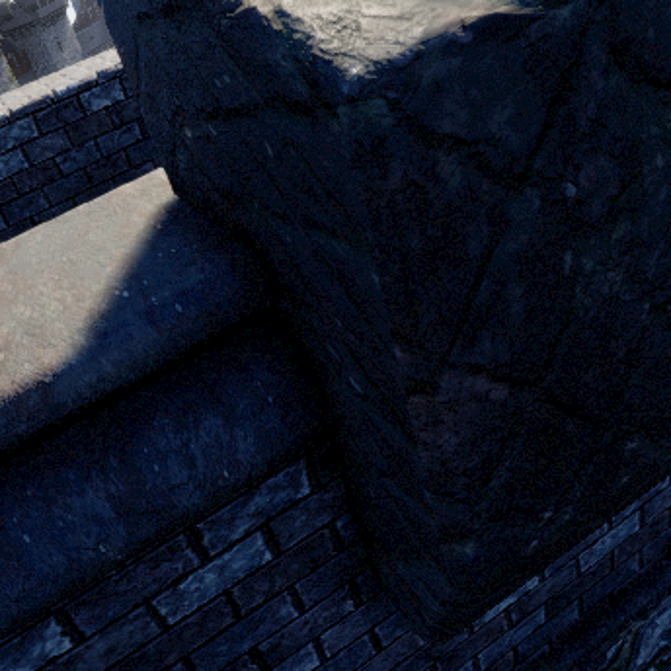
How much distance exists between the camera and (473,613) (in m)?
1.88

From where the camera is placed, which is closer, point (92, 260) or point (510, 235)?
point (510, 235)

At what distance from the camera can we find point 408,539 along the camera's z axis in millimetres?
1643

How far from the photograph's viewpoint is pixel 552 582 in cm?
295

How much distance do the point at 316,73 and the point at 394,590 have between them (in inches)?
65.2

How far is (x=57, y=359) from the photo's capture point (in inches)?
53.4

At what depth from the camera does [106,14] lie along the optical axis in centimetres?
158

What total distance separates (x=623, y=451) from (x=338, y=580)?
1.00 metres

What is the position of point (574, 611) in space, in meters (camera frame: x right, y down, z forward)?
(1.02, 1.20, 3.17)

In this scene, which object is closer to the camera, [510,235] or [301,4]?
[301,4]

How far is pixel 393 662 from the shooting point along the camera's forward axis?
254 cm

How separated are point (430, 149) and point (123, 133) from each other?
4629 mm

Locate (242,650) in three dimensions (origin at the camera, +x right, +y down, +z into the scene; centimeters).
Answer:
(-31, 97, 204)

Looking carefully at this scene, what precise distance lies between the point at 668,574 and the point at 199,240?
2.94 m

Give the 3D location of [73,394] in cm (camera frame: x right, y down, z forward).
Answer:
(-60, 13, 136)

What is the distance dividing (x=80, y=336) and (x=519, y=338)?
0.94 m

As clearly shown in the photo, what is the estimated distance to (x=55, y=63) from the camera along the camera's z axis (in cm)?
6082

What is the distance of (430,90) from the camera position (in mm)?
880

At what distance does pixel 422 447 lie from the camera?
1.27 metres

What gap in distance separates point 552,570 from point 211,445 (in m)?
1.90

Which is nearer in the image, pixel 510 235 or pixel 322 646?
pixel 510 235

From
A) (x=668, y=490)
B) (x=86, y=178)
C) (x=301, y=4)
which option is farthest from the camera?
(x=86, y=178)

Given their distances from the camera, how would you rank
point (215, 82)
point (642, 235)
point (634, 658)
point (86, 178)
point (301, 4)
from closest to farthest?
1. point (301, 4)
2. point (215, 82)
3. point (642, 235)
4. point (86, 178)
5. point (634, 658)
